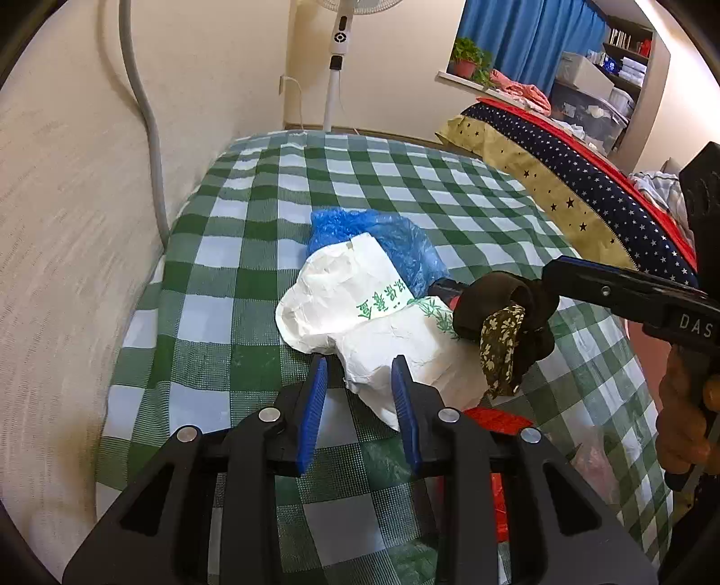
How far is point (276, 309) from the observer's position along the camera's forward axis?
15.4cm

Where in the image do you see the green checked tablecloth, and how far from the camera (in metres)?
(252,269), 0.169 metres

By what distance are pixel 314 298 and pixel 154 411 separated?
4.13 inches

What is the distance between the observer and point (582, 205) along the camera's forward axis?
17.45 inches

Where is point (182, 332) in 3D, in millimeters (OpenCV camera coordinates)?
(-93, 20, 123)

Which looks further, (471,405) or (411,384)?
(471,405)

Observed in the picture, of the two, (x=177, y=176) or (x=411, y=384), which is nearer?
(x=411, y=384)

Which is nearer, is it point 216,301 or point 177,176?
point 216,301

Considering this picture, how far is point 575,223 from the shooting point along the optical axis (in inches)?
18.37

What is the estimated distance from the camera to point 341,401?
0.13 metres

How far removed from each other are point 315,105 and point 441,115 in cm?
67.6

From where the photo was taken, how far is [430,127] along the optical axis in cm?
129.4

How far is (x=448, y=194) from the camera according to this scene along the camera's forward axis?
323 mm

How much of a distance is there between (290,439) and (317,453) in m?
0.05

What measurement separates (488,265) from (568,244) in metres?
0.19

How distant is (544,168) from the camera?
1.775ft

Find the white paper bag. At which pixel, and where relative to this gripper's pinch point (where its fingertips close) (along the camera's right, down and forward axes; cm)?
[362,329], offset (0.2, -1.7, 0.7)

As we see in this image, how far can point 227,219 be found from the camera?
0.644ft

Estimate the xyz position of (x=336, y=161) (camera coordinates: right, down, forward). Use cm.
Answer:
(-2.9, -16.7, 32.1)
